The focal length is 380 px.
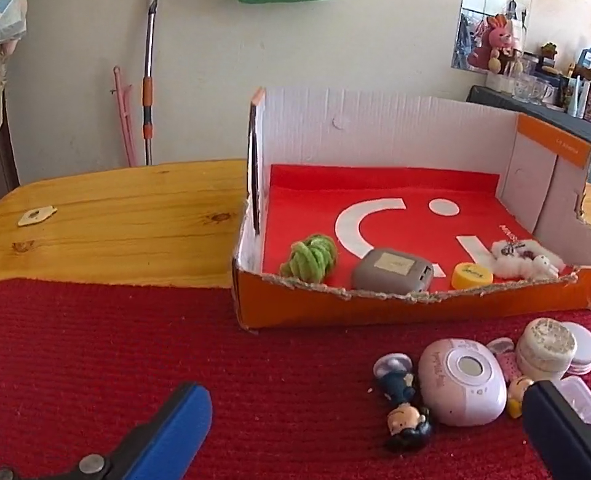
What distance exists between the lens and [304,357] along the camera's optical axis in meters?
0.188

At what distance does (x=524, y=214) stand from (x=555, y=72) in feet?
3.539

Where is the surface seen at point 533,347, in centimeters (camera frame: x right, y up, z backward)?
(11.7, -5.2, -15.5)

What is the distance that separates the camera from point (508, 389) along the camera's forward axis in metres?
0.151

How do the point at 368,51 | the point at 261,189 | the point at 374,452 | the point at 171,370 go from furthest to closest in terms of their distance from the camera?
1. the point at 368,51
2. the point at 261,189
3. the point at 171,370
4. the point at 374,452

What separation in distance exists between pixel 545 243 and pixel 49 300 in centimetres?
39.9

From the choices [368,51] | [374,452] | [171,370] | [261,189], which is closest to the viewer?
[374,452]

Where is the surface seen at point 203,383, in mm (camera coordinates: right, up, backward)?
(-47, -69, -173)

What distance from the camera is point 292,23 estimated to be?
3.299 feet

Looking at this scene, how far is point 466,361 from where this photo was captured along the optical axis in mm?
155

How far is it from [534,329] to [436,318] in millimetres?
58

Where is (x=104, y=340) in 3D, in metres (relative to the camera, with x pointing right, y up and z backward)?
(-0.113, -0.054, -0.196)

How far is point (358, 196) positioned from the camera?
0.346 metres

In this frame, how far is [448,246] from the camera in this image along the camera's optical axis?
0.277 m

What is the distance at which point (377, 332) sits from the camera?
202 mm

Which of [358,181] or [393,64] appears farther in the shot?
[393,64]

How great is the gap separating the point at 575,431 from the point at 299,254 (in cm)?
17.0

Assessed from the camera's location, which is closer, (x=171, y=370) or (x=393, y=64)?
(x=171, y=370)

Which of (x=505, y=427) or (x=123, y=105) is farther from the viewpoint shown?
(x=123, y=105)

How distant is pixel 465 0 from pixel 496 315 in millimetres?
1183

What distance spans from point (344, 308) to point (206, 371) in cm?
7.7

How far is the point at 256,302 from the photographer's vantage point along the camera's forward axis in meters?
0.191

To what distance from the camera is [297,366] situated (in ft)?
0.598
